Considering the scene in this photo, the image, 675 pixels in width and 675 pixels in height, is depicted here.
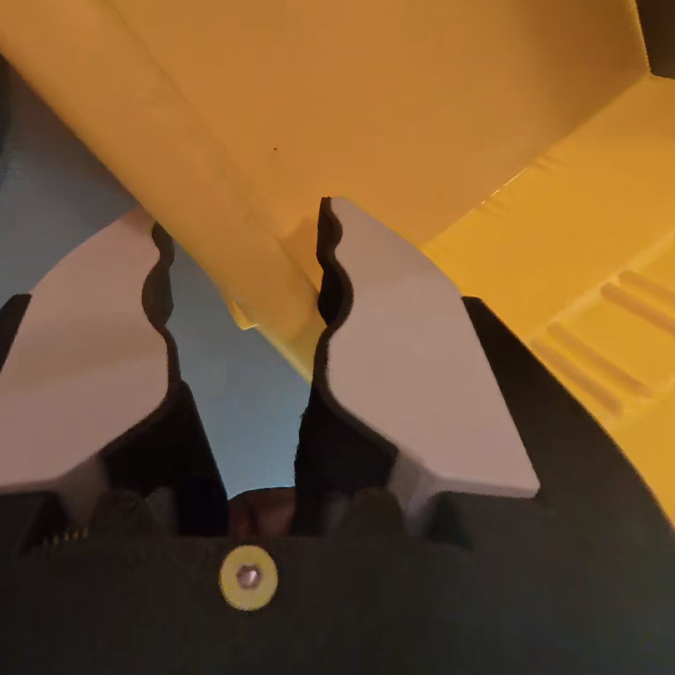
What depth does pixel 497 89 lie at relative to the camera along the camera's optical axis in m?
0.158

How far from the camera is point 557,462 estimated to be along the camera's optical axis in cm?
7.7

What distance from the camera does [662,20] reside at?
0.156 metres

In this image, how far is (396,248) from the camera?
0.356ft

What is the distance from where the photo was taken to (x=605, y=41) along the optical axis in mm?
162

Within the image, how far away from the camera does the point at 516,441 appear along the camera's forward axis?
0.078m

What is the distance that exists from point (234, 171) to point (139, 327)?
0.066m

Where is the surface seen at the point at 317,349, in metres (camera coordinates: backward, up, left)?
(-0.085, -0.001, 0.004)

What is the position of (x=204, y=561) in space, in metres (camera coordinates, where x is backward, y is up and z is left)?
(-0.055, -0.022, 0.014)

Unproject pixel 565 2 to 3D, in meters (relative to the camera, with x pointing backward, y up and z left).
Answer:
(-0.149, 0.104, -0.069)

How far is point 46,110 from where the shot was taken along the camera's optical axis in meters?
0.109

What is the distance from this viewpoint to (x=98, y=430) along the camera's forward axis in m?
0.068

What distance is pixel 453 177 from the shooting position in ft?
0.565
